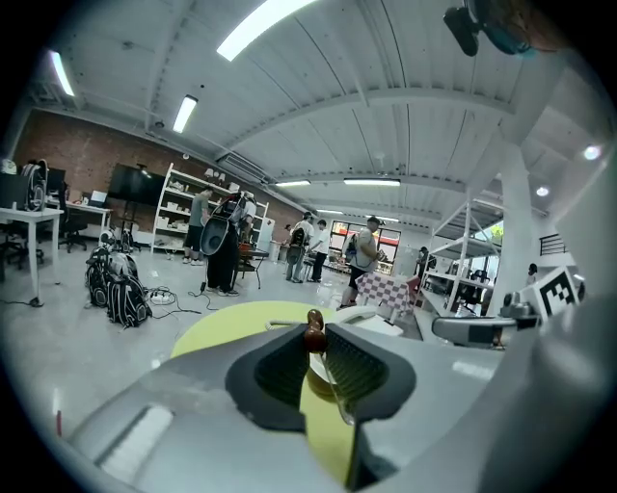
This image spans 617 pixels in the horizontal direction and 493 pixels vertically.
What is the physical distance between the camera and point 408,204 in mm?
3402

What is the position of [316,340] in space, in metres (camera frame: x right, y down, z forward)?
(0.004, 0.063, 0.090)

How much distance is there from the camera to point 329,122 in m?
1.685

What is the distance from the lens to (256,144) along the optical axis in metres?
2.547

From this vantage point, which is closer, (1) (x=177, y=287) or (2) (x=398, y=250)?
(1) (x=177, y=287)

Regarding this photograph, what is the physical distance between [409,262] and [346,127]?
13.283ft

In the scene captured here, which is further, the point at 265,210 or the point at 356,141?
the point at 265,210

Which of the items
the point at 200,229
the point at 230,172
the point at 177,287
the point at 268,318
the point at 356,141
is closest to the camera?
the point at 268,318

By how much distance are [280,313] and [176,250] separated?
3582 millimetres

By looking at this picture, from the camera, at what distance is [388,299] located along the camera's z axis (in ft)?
5.409

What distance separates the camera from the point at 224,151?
109.99 inches

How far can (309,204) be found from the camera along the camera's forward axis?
187.76 inches

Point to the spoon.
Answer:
(313,332)

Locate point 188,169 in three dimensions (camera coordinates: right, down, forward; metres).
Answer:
(-2.843, -1.835, 2.525)

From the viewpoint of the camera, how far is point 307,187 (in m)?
4.160

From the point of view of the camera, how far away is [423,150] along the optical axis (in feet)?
5.184

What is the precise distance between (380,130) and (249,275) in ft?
10.686

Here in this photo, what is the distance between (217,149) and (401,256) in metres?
5.934
